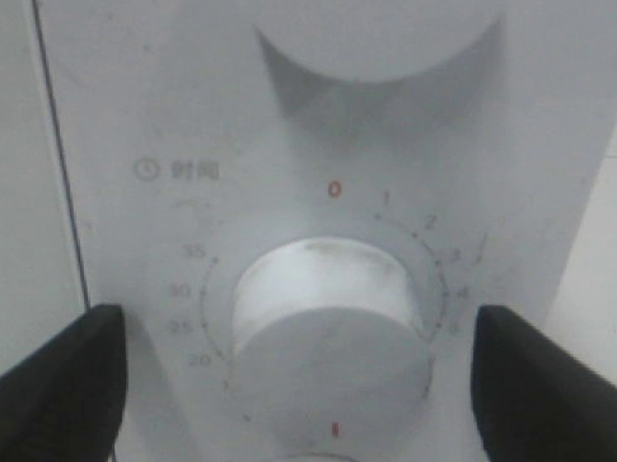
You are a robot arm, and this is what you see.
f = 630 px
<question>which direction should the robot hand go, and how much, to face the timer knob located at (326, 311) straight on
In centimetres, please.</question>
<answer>Relative to where the gripper currently aims, the timer knob located at (326, 311) lies 0.4 centimeters right and 1.5 centimeters up.</answer>
